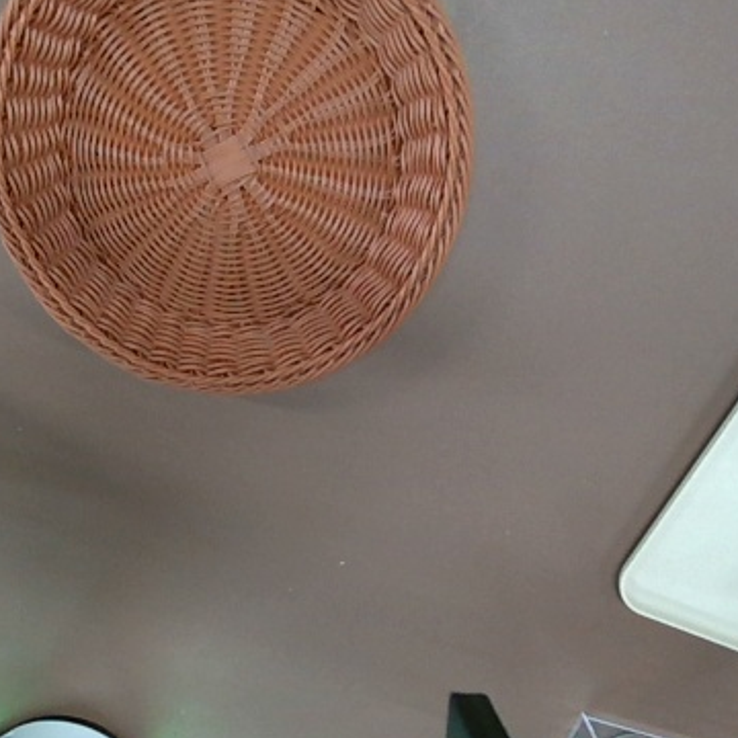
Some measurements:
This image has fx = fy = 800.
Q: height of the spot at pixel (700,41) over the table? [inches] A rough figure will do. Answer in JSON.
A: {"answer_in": 0}
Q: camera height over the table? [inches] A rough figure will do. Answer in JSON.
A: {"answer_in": 22}
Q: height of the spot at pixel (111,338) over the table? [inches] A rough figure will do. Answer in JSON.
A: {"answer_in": 2}
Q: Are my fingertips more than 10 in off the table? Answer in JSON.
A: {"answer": true}
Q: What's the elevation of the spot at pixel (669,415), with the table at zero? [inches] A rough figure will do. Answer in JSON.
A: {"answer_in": 0}
